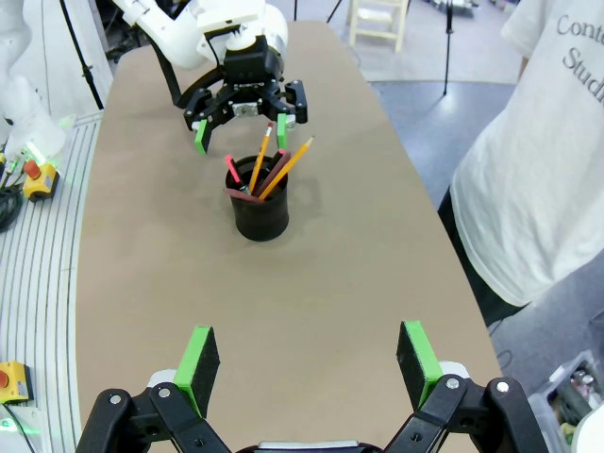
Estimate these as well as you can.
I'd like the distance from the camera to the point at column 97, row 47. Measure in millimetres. 1591
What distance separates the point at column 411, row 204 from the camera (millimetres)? 549
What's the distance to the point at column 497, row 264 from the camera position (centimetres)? 58.1
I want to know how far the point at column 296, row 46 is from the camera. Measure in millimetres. 787
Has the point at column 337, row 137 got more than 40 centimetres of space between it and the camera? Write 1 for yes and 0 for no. 1
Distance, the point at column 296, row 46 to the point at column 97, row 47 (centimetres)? 159.6
